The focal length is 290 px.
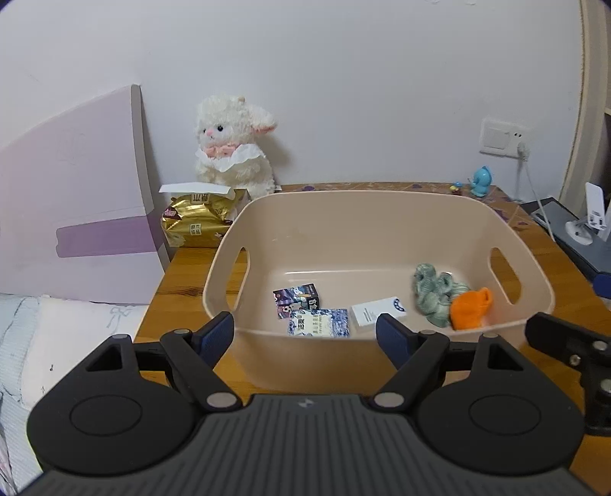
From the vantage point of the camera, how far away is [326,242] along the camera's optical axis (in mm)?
364

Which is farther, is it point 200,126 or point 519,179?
point 519,179

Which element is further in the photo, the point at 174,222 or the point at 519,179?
the point at 519,179

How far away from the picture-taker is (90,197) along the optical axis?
0.524m

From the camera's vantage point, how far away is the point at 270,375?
218 mm

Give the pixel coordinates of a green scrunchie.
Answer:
[435,292]

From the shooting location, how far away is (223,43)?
44.1cm

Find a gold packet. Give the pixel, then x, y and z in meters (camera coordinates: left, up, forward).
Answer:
[199,221], at (0.173, 0.043, 0.433)

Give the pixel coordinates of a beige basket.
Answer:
(382, 197)

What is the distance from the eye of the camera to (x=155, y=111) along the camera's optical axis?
0.511 meters

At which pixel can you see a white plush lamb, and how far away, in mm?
[233,149], 473 mm

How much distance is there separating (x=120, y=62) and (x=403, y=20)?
0.611 m

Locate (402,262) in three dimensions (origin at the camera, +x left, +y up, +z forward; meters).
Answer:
(-0.129, -0.019, 0.373)

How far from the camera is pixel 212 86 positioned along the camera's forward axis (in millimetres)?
494

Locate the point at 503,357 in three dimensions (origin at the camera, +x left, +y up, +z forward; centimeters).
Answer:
(-6.7, -3.7, 7.5)

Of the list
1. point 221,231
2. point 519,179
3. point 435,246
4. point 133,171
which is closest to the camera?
point 435,246

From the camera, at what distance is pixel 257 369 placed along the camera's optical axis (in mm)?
214

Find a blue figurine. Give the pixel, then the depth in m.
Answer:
[481, 181], 0.551 m

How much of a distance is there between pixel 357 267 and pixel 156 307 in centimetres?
28.3

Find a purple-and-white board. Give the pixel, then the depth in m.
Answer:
[76, 214], 0.540 m

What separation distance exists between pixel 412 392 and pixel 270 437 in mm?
37

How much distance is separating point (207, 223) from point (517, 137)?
757 mm

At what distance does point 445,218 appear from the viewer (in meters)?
0.330
